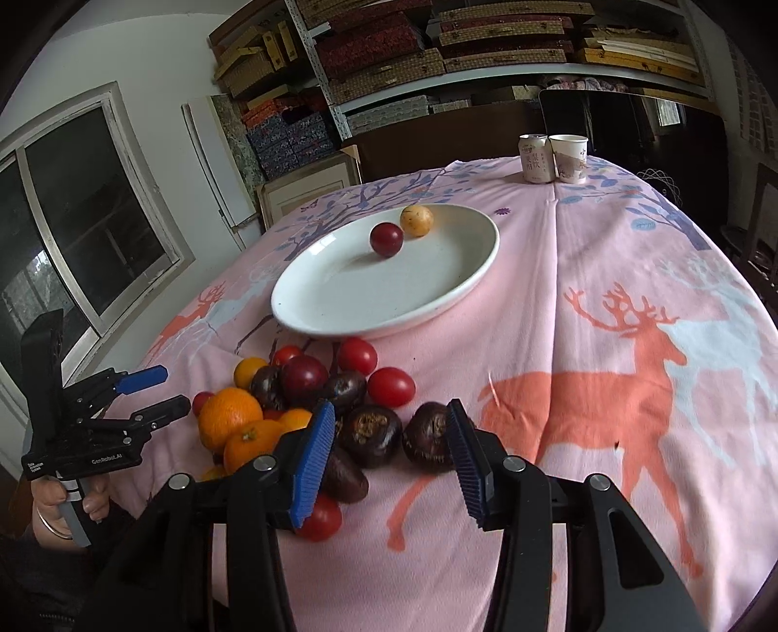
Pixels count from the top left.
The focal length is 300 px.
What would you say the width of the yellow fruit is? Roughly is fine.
It measures about 43 millimetres.
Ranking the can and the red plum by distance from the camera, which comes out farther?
My answer is the can.
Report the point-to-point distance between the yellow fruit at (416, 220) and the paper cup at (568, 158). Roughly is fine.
roughly 317 millimetres
